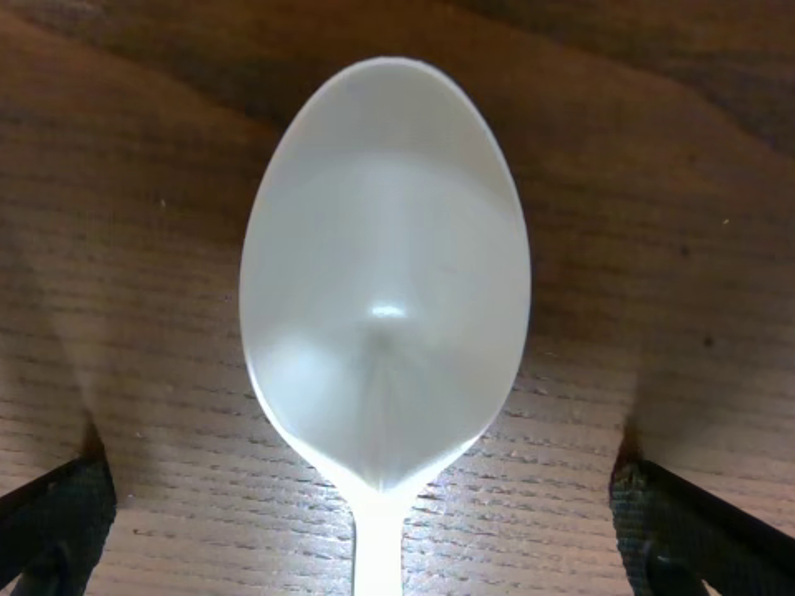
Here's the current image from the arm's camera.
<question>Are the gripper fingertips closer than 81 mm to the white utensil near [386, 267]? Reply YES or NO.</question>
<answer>YES</answer>
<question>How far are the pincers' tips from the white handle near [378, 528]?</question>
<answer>Close to 9 mm.</answer>
